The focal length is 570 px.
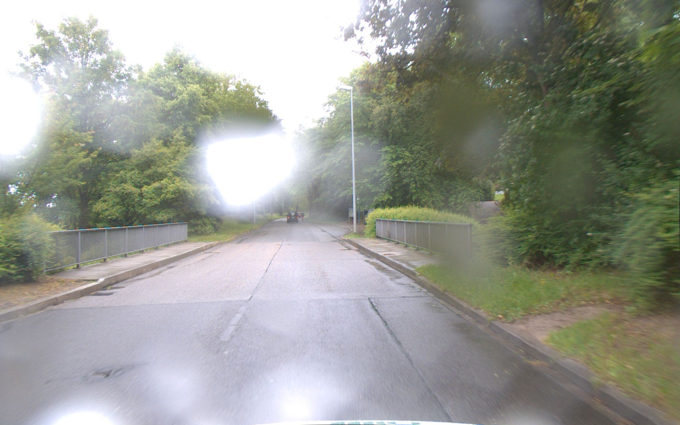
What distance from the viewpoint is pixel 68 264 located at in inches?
570

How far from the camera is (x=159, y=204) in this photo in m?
30.7

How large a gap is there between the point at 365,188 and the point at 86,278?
26.0 m

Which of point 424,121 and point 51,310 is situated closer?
point 51,310

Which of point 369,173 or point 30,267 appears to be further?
point 369,173

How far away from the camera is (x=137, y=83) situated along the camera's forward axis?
35500mm

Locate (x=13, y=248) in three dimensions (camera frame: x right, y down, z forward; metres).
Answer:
(-6.40, 0.73, 11.03)

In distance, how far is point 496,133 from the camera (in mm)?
12123

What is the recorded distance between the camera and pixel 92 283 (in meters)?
12.9

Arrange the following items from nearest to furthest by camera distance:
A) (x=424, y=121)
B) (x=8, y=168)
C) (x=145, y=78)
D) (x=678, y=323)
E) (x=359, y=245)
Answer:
1. (x=678, y=323)
2. (x=8, y=168)
3. (x=359, y=245)
4. (x=424, y=121)
5. (x=145, y=78)

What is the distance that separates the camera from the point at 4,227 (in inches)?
441

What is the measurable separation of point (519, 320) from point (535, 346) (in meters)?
1.10

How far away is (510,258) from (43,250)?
10098mm

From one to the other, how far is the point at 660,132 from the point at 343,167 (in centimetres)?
3046

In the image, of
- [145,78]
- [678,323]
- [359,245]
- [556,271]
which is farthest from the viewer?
[145,78]

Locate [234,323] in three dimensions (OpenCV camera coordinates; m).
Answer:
(-1.54, 1.51, 7.95)

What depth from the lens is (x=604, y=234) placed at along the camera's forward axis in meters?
8.46

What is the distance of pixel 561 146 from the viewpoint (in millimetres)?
10069

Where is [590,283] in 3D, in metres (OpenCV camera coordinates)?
(3.90, 1.13, 9.10)

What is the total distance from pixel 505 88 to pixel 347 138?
22.9m

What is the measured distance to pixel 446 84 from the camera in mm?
15221

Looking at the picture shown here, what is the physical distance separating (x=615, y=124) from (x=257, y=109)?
41.8 m

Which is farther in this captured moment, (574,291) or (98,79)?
(98,79)
